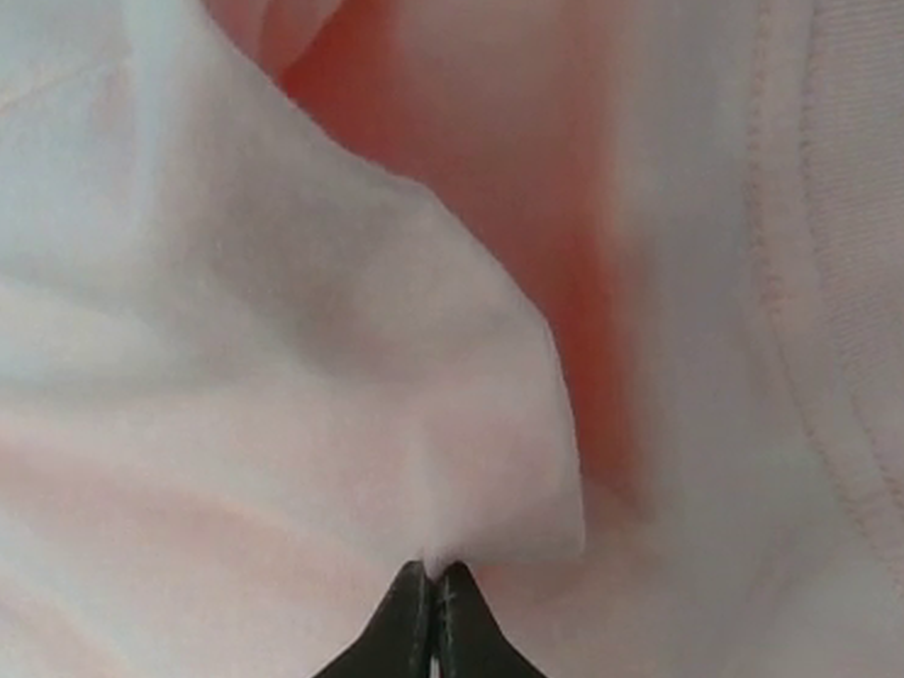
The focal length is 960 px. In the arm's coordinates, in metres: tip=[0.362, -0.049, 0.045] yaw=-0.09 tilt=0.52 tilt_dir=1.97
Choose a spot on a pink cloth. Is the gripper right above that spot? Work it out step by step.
Pink cloth: at (181, 247)
Spot straight below the gripper: (453, 549)
Error right in the picture ~ -0.037 m
Error up in the picture ~ 0.050 m
Picture right, in the arm's axes = (cos(yaw), sin(yaw)) = (cos(-0.09), sin(-0.09)) = (0.996, -0.090)
Picture up, in the arm's axes = (-sin(yaw), cos(yaw)) = (0.090, 0.996)
Move = error right * picture right + error up * picture up = -0.037 * (0.996, -0.090) + 0.050 * (0.090, 0.996) = (-0.032, 0.053) m
Target = tip + move = (0.362, -0.049) + (-0.032, 0.053) = (0.330, 0.004) m
Length of the move = sqrt((-0.032)**2 + 0.053**2) = 0.062 m
Lined up (within 0.02 m)? 0.062 >= 0.02, so no
